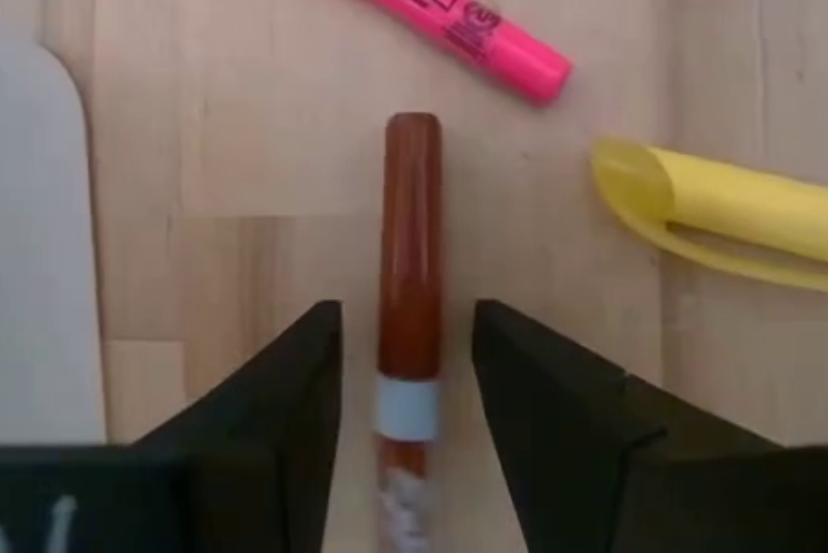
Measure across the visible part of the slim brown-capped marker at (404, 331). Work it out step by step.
Actual size ≈ 1.1 cm
Endpoints: (379, 331), (441, 333)
Apparent size = sqrt((441 - 379)^2 + (333 - 331)^2) = 62 px
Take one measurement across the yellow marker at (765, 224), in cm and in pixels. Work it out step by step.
Actual size ≈ 1.7 cm
Endpoints: (753, 277), (777, 175)
Apparent size = sqrt((777 - 753)^2 + (277 - 175)^2) = 105 px
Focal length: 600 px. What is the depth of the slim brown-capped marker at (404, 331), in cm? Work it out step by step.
Distance from the camera = focal length * actual size / apparent size = 600 * 1.1 / 62 = 10.6 cm
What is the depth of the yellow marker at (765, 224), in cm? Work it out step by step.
Distance from the camera = focal length * actual size / apparent size = 600 * 1.7 / 105 = 9.7 cm
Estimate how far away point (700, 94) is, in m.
0.099
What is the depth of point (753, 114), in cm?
9.7
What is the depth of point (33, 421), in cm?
10.0
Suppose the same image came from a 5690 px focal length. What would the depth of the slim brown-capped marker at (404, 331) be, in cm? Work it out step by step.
Distance from the camera = focal length * actual size / apparent size = 5690 * 1.1 / 62 = 101.0 cm
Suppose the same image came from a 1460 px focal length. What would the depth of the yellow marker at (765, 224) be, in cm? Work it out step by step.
Distance from the camera = focal length * actual size / apparent size = 1460 * 1.7 / 105 = 23.6 cm
